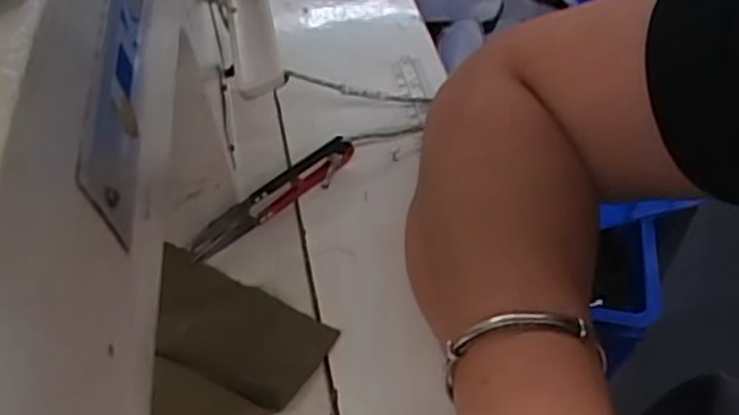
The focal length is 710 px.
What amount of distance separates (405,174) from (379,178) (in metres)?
0.015

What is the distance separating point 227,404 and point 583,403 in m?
0.147

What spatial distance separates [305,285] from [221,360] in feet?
0.186

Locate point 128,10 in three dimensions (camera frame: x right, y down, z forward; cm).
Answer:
(-6.3, -5.2, 18.7)

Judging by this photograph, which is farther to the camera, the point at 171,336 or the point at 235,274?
the point at 235,274

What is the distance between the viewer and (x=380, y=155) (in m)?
0.413

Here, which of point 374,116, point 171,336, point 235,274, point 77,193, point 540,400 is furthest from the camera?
point 374,116

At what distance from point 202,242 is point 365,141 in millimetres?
110

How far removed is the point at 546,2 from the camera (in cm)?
91.2

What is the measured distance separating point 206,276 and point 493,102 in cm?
16.4

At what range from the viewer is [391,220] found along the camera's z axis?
1.258 ft

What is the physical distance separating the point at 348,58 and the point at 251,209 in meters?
0.274

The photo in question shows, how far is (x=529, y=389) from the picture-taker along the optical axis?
10.01 inches

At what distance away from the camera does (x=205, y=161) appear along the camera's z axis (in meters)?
0.333

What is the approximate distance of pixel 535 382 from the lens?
0.256 m

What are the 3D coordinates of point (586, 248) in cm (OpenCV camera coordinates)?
(9.9, 1.9, 32.4)

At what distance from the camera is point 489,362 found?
0.263 metres

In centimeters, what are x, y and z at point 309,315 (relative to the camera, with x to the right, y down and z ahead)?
(-2.9, 5.3, 34.7)

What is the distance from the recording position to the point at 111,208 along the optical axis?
0.473 feet

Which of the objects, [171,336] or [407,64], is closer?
[171,336]

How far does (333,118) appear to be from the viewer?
44.9 cm

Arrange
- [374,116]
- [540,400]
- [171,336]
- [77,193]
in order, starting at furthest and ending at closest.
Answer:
1. [374,116]
2. [171,336]
3. [540,400]
4. [77,193]
